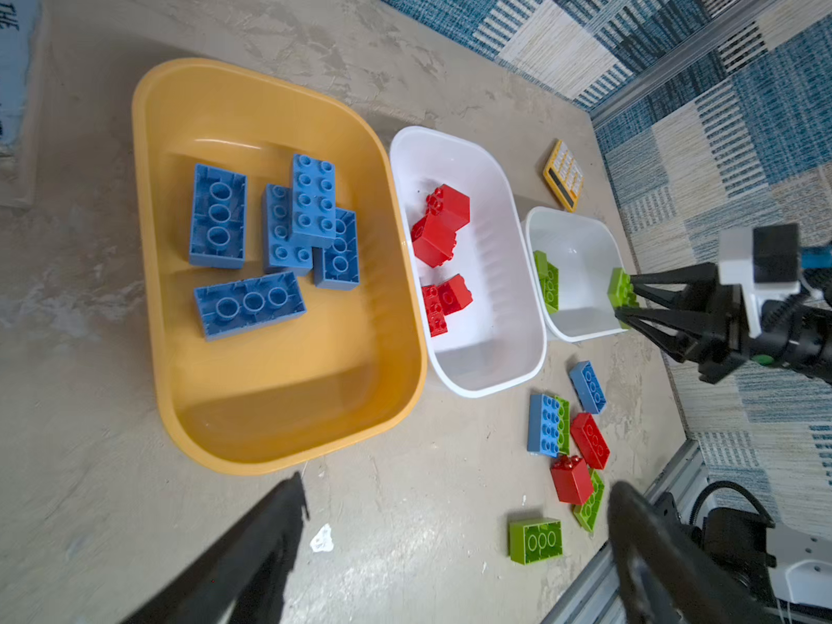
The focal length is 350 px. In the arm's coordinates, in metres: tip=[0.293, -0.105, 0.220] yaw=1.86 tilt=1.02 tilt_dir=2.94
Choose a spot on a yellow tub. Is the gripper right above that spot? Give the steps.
Yellow tub: pixel (284, 393)
Going straight down, the gripper lands at: (271, 472)
Gap right in the image ~ -0.002 m
Gap up in the image ~ 0.051 m
Image right, in the arm's axes = (cos(yaw), sin(yaw)) = (cos(1.86), sin(1.86)) = (-0.285, 0.958)
Image up, in the arm's axes = (-sin(yaw), cos(yaw)) = (-0.958, -0.285)
Move = gap right * image right + gap up * image up = -0.002 * (-0.285, 0.958) + 0.051 * (-0.958, -0.285) = (-0.048, -0.016) m
New position = tip + move = (0.293, -0.105) + (-0.048, -0.016) = (0.245, -0.121) m
Length of the move = sqrt((-0.048)**2 + (-0.016)**2) = 0.051 m
Lined up (within 0.02 m)? 0.051 >= 0.02, so no
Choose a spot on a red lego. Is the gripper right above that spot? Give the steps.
Red lego: pixel (585, 434)
Going straight down, the gripper lands at: (271, 472)
Gap right in the image ~ 0.377 m
Gap up in the image ~ 0.031 m
Image right, in the arm's axes = (cos(yaw), sin(yaw)) = (cos(1.86), sin(1.86)) = (-0.285, 0.958)
Image up, in the arm's axes = (-sin(yaw), cos(yaw)) = (-0.958, -0.285)
Move = gap right * image right + gap up * image up = 0.377 * (-0.285, 0.958) + 0.031 * (-0.958, -0.285) = (-0.137, 0.352) m
New position = tip + move = (0.293, -0.105) + (-0.137, 0.352) = (0.156, 0.247) m
Length of the move = sqrt((-0.137)**2 + 0.352**2) = 0.378 m
Lined up (within 0.02 m)? 0.378 >= 0.02, so no
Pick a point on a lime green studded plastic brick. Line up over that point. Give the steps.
Lime green studded plastic brick: pixel (533, 536)
Going straight down, the gripper lands at: (271, 472)
Gap right in the image ~ 0.259 m
Gap up in the image ~ -0.066 m
Image right, in the arm's axes = (cos(yaw), sin(yaw)) = (cos(1.86), sin(1.86)) = (-0.285, 0.958)
Image up, in the arm's axes = (-sin(yaw), cos(yaw)) = (-0.958, -0.285)
Move = gap right * image right + gap up * image up = 0.259 * (-0.285, 0.958) + (-0.066) * (-0.958, -0.285) = (-0.011, 0.267) m
New position = tip + move = (0.293, -0.105) + (-0.011, 0.267) = (0.282, 0.162) m
Length of the move = sqrt((-0.011)**2 + 0.267**2) = 0.267 m
Already lined up (within 0.02 m)? 0.267 >= 0.02, so no
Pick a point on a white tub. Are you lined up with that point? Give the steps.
White tub: pixel (488, 356)
Going straight down, the gripper lands at: (271, 472)
Gap right in the image ~ 0.212 m
Gap up in the image ~ 0.108 m
Image right, in the arm's axes = (cos(yaw), sin(yaw)) = (cos(1.86), sin(1.86)) = (-0.285, 0.958)
Image up, in the arm's axes = (-sin(yaw), cos(yaw)) = (-0.958, -0.285)
Move = gap right * image right + gap up * image up = 0.212 * (-0.285, 0.958) + 0.108 * (-0.958, -0.285) = (-0.164, 0.172) m
New position = tip + move = (0.293, -0.105) + (-0.164, 0.172) = (0.129, 0.067) m
Length of the move = sqrt((-0.164)**2 + 0.172**2) = 0.238 m
Lined up (within 0.02 m)? 0.238 >= 0.02, so no
